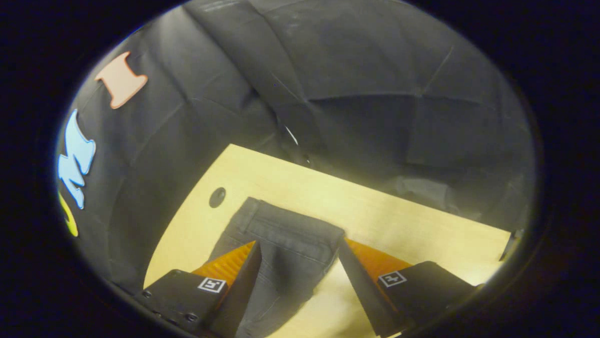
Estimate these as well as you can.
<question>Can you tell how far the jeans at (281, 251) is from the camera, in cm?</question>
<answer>I'd say 15.9 centimetres.</answer>
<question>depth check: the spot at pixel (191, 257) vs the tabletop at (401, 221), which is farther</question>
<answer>My answer is the spot at pixel (191, 257).</answer>
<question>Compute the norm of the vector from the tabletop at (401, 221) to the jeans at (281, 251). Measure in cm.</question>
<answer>Straight line: 13.7 centimetres.</answer>
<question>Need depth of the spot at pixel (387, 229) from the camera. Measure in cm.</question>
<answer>Depth: 13.6 centimetres.</answer>
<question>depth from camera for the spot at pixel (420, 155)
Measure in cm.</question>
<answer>About 40.7 centimetres from the camera.</answer>
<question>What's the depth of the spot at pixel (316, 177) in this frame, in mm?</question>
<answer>I'd say 219 millimetres.</answer>
